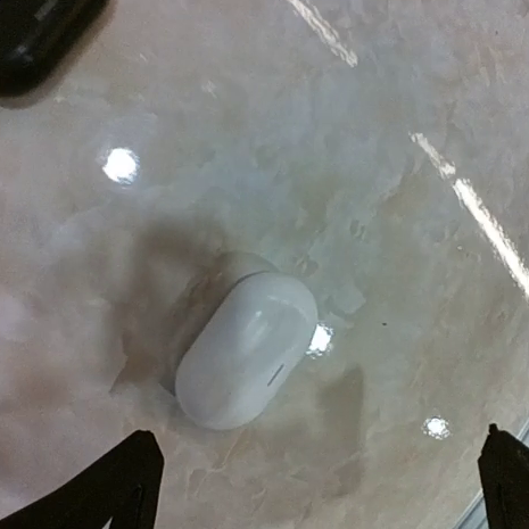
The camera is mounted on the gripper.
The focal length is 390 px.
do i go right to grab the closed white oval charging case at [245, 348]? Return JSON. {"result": false}
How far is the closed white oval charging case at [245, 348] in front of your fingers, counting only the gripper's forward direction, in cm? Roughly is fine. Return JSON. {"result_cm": 5}
